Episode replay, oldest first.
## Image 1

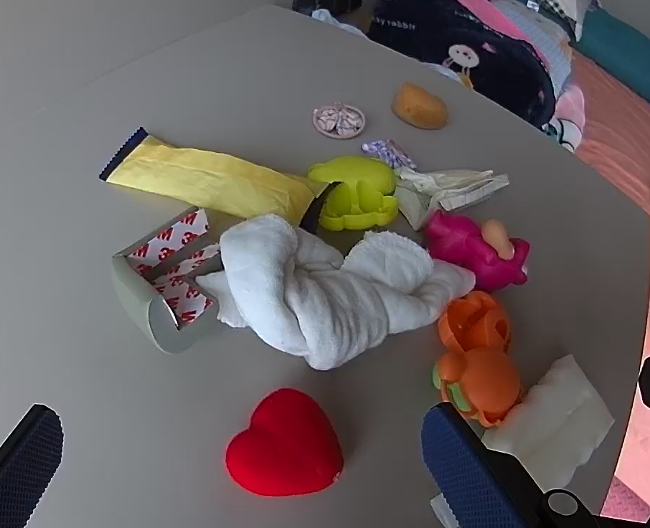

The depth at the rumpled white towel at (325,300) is 18.2 centimetres.
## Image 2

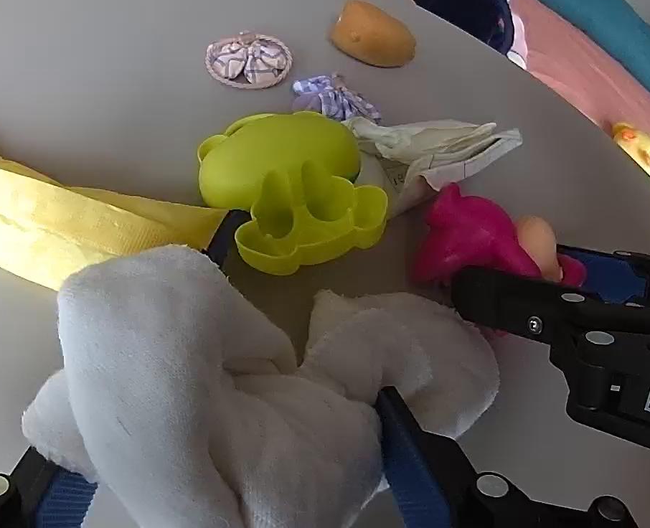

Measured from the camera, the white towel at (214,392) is 7.7 centimetres away.
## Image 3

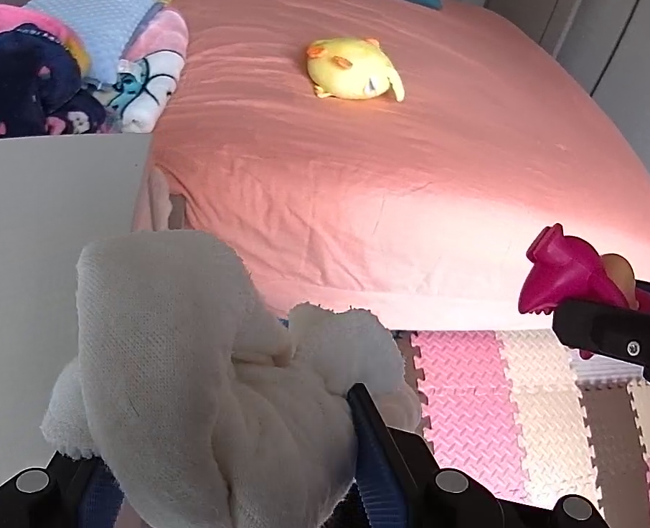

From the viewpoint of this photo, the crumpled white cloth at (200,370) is 7.8 centimetres away.
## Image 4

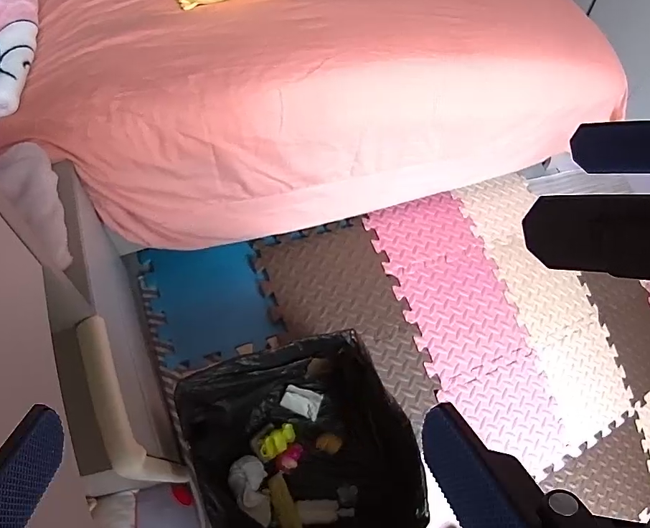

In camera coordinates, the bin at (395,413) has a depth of 66.6 centimetres.
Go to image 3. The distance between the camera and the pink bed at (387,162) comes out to 82.8 centimetres.
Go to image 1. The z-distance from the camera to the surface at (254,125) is 31.7 centimetres.
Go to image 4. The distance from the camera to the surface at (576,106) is 101.7 centimetres.
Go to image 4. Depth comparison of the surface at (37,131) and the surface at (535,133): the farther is the surface at (535,133).
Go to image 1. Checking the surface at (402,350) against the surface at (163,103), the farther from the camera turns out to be the surface at (163,103).
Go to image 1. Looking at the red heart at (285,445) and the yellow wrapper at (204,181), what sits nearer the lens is the red heart.
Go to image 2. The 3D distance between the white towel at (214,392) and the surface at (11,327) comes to 8.1 centimetres.
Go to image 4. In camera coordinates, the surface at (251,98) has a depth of 67.5 centimetres.
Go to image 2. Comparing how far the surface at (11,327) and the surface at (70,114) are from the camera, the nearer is the surface at (11,327).
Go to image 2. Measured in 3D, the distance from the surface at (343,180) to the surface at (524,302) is 6.4 centimetres.
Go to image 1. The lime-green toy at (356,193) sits 25.4 centimetres from the camera.
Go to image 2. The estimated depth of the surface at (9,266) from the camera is 11.1 centimetres.
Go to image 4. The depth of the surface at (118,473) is 40.6 centimetres.
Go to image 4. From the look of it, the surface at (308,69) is 70.2 centimetres from the camera.
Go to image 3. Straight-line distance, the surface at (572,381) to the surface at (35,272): 141.1 centimetres.
